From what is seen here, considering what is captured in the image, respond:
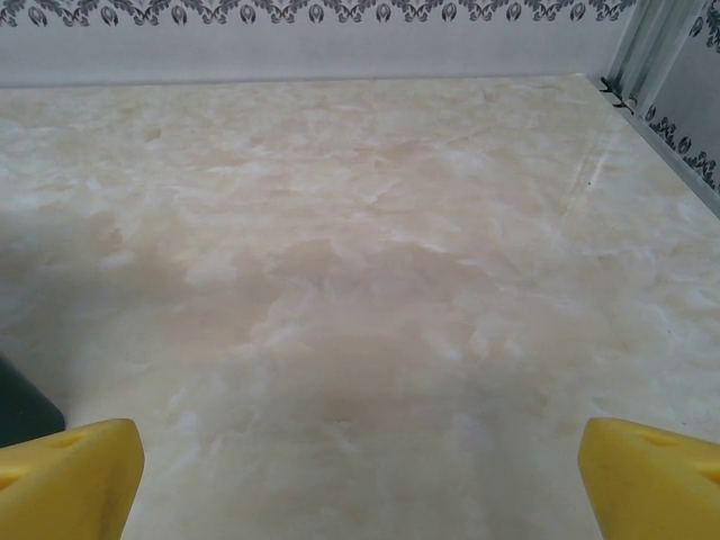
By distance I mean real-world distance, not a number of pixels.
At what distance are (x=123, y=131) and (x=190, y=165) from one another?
0.077 m

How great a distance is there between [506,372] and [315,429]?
8.8 centimetres

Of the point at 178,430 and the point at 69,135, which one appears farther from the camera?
the point at 69,135

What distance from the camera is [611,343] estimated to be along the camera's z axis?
209mm

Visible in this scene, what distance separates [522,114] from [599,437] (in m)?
0.325

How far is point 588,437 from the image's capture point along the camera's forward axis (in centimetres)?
9.1

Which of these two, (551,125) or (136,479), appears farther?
(551,125)

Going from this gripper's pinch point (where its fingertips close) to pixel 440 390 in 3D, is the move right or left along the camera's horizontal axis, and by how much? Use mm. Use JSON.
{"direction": "right", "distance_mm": 34}

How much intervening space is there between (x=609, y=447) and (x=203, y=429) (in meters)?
0.150

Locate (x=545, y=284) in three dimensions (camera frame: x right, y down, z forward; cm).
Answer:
(9.8, 0.5, 23.4)

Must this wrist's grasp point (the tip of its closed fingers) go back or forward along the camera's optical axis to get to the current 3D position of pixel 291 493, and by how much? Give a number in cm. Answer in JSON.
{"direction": "forward", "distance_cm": 7.0}

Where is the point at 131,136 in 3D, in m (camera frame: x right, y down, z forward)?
(-0.171, -0.103, 0.327)

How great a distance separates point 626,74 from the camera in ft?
1.400

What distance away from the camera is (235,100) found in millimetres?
364

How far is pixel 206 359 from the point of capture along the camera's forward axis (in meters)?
0.201

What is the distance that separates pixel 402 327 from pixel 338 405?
0.164 feet

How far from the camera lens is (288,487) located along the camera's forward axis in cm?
16.5

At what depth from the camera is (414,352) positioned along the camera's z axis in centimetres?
20.5

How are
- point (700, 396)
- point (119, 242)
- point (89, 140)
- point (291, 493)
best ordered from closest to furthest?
point (291, 493)
point (700, 396)
point (119, 242)
point (89, 140)

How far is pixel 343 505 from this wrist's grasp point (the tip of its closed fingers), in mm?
84

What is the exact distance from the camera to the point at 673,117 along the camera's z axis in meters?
0.402

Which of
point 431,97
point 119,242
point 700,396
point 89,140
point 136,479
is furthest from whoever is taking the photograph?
point 431,97

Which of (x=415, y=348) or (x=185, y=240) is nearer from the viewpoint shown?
(x=415, y=348)

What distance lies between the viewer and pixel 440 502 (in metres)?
0.162

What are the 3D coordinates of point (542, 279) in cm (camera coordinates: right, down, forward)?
(9.8, 0.3, 23.6)

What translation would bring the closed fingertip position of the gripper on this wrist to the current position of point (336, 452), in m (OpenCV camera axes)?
(-0.010, 0.035, 0.080)

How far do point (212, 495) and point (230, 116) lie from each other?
0.923 feet
